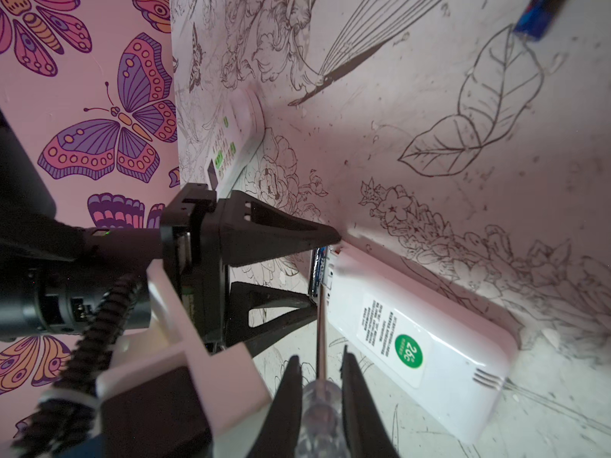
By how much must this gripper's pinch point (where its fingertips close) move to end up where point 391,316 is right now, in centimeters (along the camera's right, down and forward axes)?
(4.2, -0.4, 4.4)

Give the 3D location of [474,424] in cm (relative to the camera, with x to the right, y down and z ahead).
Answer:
(7.5, 8.0, 11.1)

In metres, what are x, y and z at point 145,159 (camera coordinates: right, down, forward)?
(-0.332, -0.137, 0.559)

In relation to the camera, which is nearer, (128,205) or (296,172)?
(296,172)

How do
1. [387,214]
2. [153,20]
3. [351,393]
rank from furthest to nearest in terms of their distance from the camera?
[153,20]
[387,214]
[351,393]

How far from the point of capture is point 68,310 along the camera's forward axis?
14.1 cm

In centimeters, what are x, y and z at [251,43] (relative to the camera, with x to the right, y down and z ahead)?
(-5.2, -17.1, 25.4)

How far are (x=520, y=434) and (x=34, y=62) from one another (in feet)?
2.32

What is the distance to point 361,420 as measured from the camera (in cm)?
6.2

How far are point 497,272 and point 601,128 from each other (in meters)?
0.06

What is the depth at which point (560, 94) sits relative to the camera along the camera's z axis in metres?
0.09

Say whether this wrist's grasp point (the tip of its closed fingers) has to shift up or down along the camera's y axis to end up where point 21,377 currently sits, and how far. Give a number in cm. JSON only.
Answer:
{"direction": "down", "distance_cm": 21.8}

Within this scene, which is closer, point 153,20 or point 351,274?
point 351,274

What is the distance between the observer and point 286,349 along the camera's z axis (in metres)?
0.27

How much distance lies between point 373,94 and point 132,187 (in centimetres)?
57.0

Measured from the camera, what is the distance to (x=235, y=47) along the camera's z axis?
0.927 ft

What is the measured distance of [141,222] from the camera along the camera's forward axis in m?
0.58

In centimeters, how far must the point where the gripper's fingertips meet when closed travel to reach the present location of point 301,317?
9.4

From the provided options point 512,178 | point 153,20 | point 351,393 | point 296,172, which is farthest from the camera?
point 153,20

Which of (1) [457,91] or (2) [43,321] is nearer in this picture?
(1) [457,91]

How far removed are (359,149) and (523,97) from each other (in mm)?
85

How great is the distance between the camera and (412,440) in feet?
0.51

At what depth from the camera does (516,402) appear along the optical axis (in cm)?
10.9

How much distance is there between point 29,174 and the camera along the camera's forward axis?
0.400 ft

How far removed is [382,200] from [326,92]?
85 mm

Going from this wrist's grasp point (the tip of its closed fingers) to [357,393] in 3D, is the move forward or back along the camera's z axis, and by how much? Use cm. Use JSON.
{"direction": "back", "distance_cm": 2.5}

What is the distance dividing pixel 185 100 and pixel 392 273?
0.45 meters
